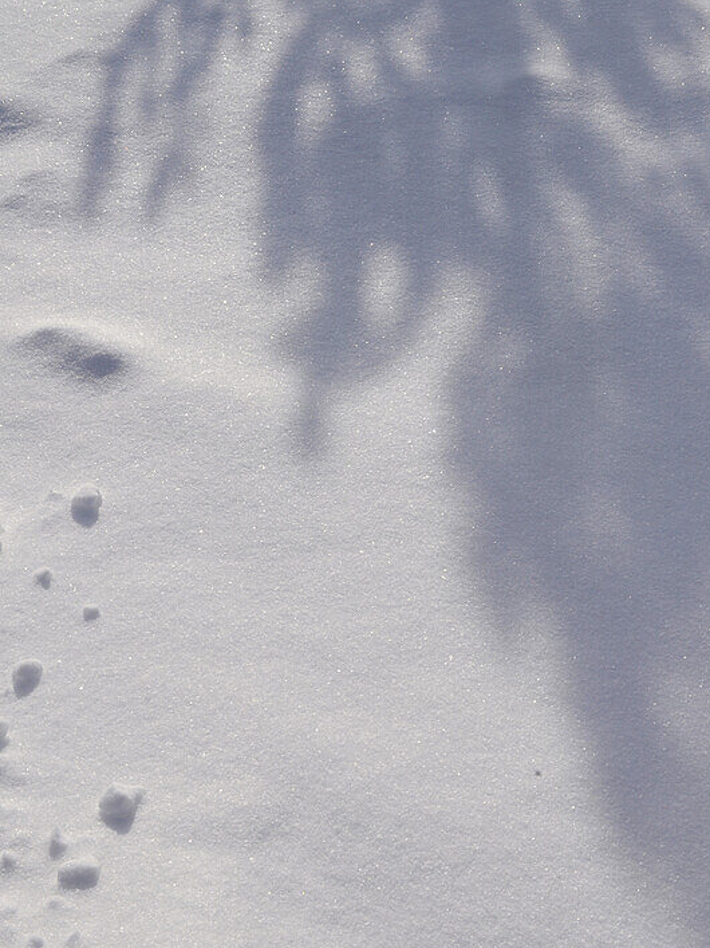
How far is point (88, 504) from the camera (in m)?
1.525
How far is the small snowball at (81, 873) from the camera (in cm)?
116.5
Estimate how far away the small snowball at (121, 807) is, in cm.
121.7
